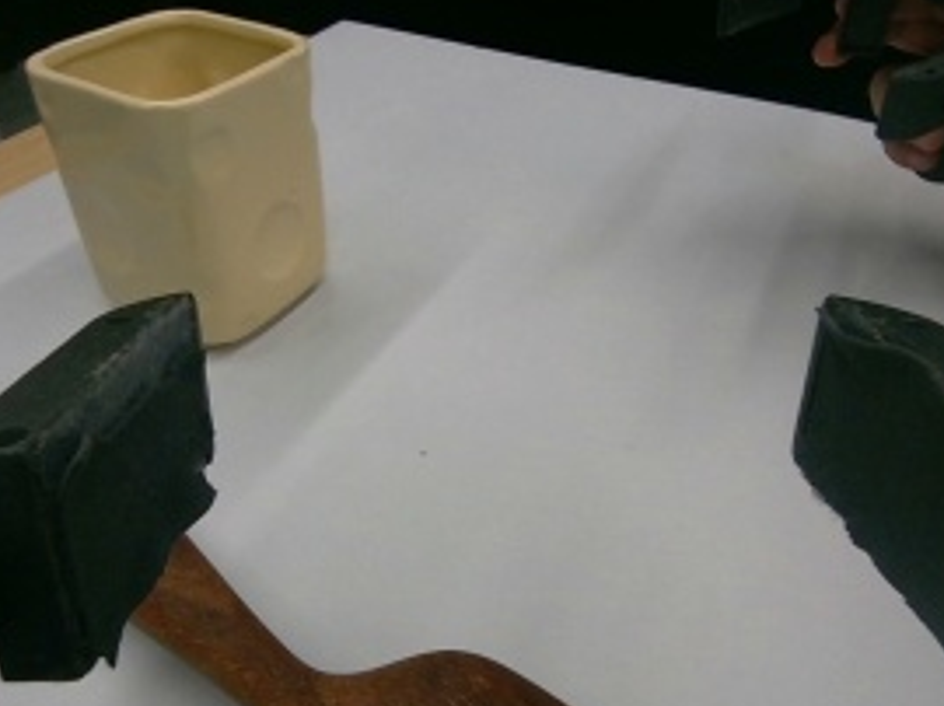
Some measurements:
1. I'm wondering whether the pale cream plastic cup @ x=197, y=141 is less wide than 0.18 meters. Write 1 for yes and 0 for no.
1
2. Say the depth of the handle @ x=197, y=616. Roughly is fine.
0.20 meters.
